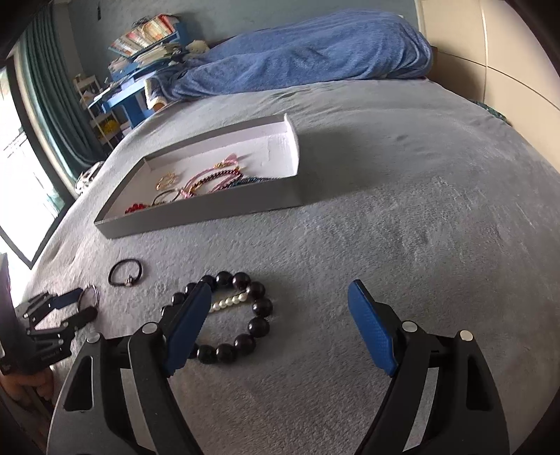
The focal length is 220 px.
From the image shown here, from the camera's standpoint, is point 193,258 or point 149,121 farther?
point 149,121

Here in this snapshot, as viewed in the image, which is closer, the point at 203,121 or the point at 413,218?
the point at 413,218

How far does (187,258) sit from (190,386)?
0.395 ft

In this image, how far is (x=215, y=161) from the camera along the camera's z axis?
31.7cm

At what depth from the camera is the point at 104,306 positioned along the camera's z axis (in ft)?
0.559

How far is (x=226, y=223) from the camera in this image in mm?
218

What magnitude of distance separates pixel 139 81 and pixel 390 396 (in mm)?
1760

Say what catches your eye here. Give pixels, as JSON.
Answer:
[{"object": "beaded bracelet", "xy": [259, 307]}]

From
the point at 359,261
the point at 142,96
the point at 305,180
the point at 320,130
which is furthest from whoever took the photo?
the point at 142,96

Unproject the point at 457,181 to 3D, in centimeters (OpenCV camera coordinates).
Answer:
(22.0, -5.9, 19.0)

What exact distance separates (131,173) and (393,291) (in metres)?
0.422

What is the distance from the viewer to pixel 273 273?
0.167 metres

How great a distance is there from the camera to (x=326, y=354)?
115 mm

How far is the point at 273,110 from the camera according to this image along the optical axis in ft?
1.529

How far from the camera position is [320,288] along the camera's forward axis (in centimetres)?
15.0

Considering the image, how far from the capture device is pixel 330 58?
0.672 meters

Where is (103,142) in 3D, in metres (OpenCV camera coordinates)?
(-1.730, -0.869, 1.485)
